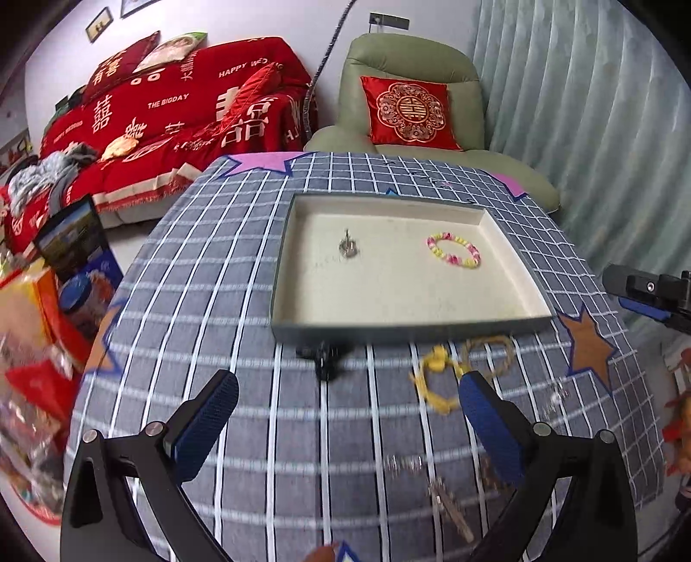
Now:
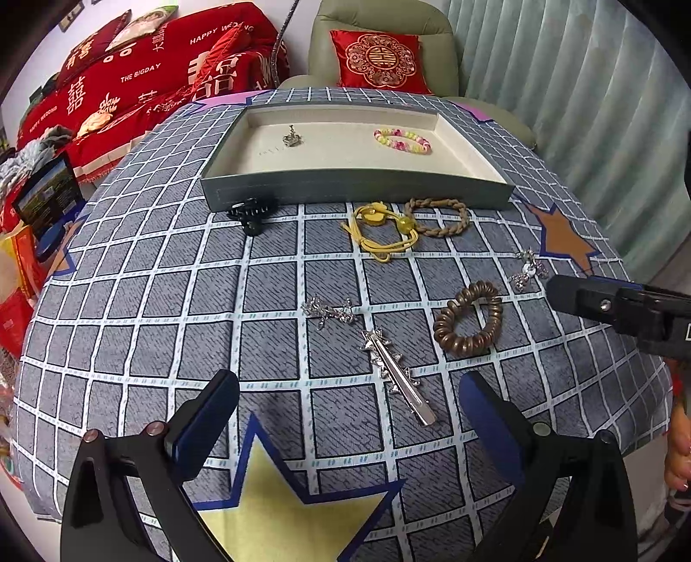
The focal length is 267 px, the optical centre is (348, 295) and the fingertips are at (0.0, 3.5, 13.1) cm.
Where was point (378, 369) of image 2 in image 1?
[436, 504]
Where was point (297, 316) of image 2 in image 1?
[376, 468]
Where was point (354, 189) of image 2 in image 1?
[418, 332]
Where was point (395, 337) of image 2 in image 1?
[450, 480]
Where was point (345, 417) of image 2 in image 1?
[411, 538]
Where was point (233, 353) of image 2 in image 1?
[324, 498]
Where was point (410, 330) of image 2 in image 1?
[461, 473]
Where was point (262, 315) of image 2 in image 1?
[345, 466]
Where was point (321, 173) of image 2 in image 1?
[390, 328]
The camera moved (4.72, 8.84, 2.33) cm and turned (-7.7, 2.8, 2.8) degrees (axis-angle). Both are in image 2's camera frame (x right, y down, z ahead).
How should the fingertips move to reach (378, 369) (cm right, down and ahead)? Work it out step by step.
Same point in image 1: (436, 504)
Lens distortion: too large to triangulate
Depth by eye ≈ 14.2 cm
Right of the camera = (x − centre x) × depth ÷ focal length = (378 − 348) × 14.2 ÷ 267 = 1.6 cm
Down from the camera = (y − centre y) × depth ÷ focal length = (369 − 295) × 14.2 ÷ 267 = 3.9 cm
From the fingertips = (right, down, depth) − fingertips = (1.6, 3.9, 14.2) − (0.0, 3.5, 13.1) = (1.6, 0.4, 1.1) cm
Between the fingers? maybe
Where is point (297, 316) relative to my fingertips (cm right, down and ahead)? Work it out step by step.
Same point in image 1: (376, 468)
Lens distortion: too large to triangulate
Depth by eye ≈ 15.6 cm
Right of the camera = (x − centre x) × depth ÷ focal length = (297 − 348) × 15.6 ÷ 267 = -3.0 cm
Down from the camera = (y − centre y) × depth ÷ focal length = (316 − 295) × 15.6 ÷ 267 = 1.2 cm
From the fingertips = (right, down, depth) − fingertips = (-3.0, 1.2, 15.6) − (0.0, 3.5, 13.1) = (-3.0, -2.3, 2.5) cm
Between the fingers? no
